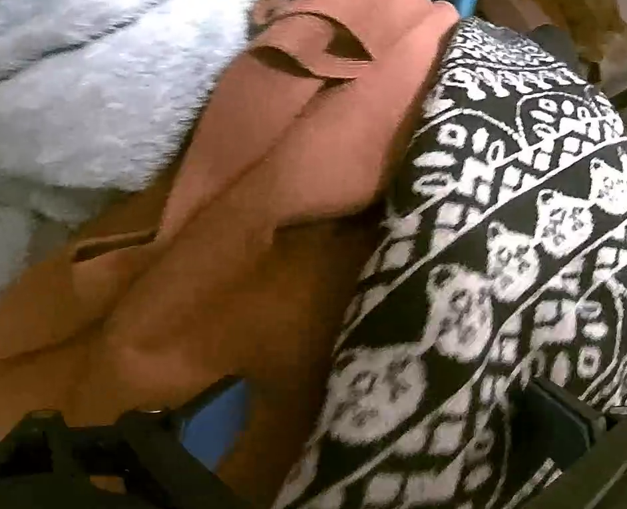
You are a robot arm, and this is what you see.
Pixel (456, 269) to the black-and-white patterned sweater at (517, 249), how far? Answer in centimeters. Reply in plain English. It's about 2.8 cm.
Need to know the nearer one: pixel (438, 60) or pixel (317, 189). Reply in plain English. Closer: pixel (317, 189)
Tell me the distance from the viewpoint to the rust garment at (224, 249). Answer in centimeters. Reply in plain English. That's 15.1 cm.
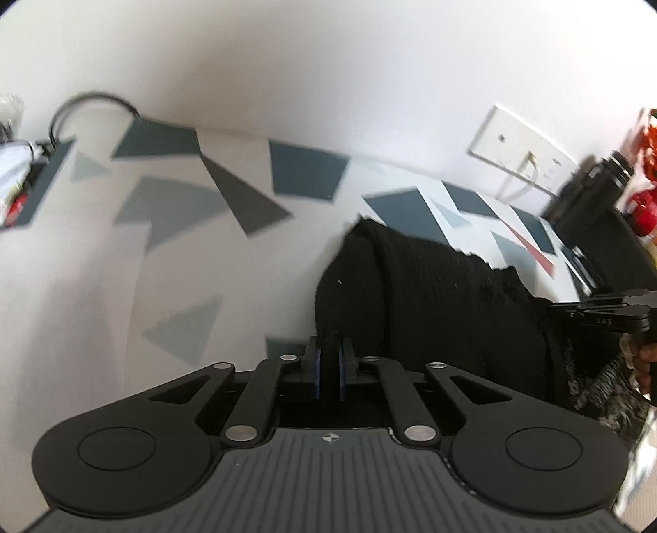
The patterned worktop at (197, 253) to pixel (295, 323), how far? Answer in centimeters. Reply in plain English. It's about 9.1 cm.
Need to know the nearer one: the patterned worktop at (197, 253) or pixel (313, 386). Reply in plain English. Closer: pixel (313, 386)
Tell me the distance from the viewpoint to pixel (479, 85). Answer in centimeters. Reply in plain English. That's 33.2 cm.
